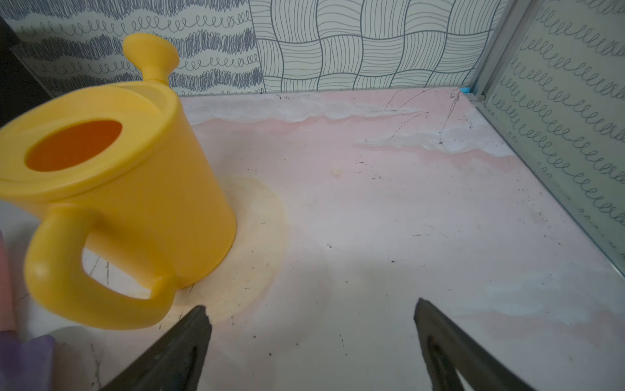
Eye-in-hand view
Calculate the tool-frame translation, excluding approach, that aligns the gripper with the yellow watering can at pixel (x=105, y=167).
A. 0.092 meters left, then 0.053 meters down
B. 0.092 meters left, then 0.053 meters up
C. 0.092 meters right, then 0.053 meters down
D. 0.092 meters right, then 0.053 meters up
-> B
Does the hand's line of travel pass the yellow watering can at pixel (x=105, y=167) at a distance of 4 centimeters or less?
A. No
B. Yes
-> A
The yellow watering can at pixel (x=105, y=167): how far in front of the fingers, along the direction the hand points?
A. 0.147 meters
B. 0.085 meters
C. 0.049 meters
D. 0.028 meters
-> D
